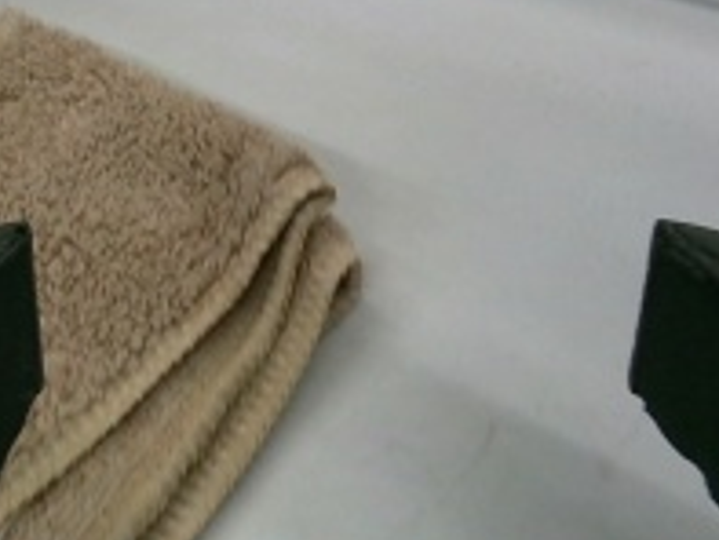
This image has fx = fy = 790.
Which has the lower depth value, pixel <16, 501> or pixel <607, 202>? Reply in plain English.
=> That would be pixel <16, 501>.
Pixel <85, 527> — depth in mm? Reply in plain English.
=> Estimated at 137 millimetres.
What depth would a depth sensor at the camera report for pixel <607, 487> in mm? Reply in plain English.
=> 139 millimetres from the camera.
